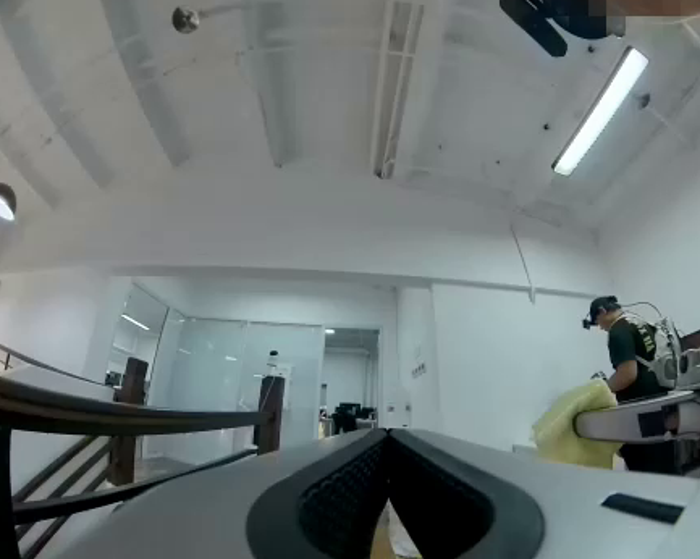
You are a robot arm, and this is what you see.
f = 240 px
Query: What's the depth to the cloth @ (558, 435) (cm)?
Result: 14.3 cm
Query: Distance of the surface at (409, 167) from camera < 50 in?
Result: No
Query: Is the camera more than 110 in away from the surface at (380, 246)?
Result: No
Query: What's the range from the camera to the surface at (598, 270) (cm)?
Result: 220.1 cm
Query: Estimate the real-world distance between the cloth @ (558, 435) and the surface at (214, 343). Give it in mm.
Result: 4592 mm
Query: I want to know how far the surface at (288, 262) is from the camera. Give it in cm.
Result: 221.7 cm
